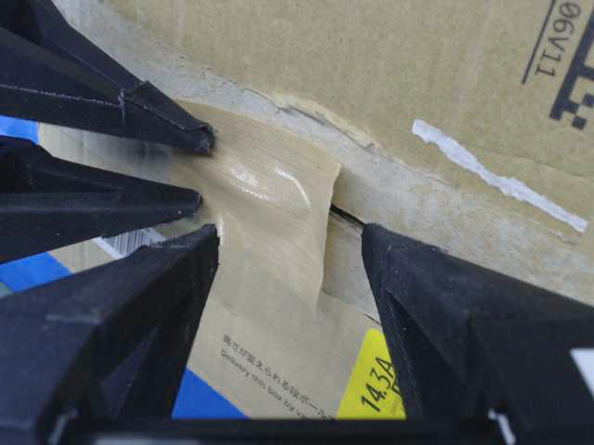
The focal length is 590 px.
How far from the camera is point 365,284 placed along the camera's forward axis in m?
0.163

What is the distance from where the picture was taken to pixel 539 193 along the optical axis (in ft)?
0.417

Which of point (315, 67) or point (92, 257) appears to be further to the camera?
point (92, 257)

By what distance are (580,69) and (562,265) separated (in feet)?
0.137

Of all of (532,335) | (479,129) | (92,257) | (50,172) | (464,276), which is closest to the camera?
(532,335)

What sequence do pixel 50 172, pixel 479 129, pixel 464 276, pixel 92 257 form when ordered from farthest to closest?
1. pixel 92 257
2. pixel 50 172
3. pixel 479 129
4. pixel 464 276

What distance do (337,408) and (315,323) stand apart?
0.030m

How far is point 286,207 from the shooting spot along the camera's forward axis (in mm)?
165

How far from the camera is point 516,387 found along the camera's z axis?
0.066m

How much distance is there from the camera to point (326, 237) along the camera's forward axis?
6.33 inches

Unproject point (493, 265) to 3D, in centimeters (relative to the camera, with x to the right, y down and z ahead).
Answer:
(4.8, 1.1, 13.8)

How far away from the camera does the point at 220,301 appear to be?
0.657 feet

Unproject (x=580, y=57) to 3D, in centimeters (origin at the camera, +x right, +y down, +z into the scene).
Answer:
(5.7, -3.1, 11.4)

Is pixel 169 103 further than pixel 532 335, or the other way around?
pixel 169 103

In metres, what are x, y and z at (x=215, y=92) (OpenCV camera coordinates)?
(-0.020, -0.036, 0.169)

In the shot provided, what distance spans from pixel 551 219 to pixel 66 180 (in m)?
0.129

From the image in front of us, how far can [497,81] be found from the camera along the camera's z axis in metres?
0.125

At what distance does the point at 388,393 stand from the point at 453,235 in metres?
0.057

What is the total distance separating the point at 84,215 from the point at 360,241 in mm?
72

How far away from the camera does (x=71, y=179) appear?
0.170 meters

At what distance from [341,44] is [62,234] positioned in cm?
8.5

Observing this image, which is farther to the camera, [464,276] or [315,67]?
[315,67]

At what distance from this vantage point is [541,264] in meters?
0.131
